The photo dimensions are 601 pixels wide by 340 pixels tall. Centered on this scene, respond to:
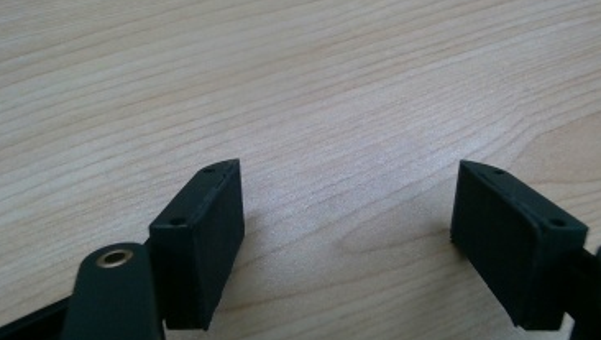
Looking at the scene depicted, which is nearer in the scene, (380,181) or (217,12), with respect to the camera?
(380,181)

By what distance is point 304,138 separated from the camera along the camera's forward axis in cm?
12.4

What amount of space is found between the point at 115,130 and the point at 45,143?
24 millimetres

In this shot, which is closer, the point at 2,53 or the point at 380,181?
the point at 380,181

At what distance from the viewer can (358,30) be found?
150 mm

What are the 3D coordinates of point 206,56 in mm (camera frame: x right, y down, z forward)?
(-38, -46, 144)

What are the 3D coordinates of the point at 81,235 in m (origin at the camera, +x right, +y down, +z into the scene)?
(-0.066, 0.020, 0.109)

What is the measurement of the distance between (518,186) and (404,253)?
0.128 feet

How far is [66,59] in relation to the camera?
0.479ft

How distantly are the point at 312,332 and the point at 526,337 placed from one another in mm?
56

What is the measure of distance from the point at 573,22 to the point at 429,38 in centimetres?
6.6

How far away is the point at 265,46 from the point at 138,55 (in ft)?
0.168

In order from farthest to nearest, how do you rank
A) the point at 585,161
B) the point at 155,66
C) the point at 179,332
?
1. the point at 155,66
2. the point at 585,161
3. the point at 179,332

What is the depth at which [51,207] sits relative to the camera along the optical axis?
114 millimetres

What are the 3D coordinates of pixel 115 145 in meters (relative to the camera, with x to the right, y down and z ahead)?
(-0.064, -0.009, 0.125)

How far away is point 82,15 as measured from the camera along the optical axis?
15.9 centimetres

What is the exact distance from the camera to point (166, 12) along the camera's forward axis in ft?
0.522

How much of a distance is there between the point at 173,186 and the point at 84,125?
0.044 m

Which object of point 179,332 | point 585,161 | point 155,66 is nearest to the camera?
point 179,332

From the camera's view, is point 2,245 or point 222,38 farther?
point 222,38

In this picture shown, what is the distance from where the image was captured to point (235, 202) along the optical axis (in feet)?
0.285

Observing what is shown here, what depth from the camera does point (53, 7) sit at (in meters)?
0.163

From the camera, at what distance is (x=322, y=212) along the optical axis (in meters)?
0.110
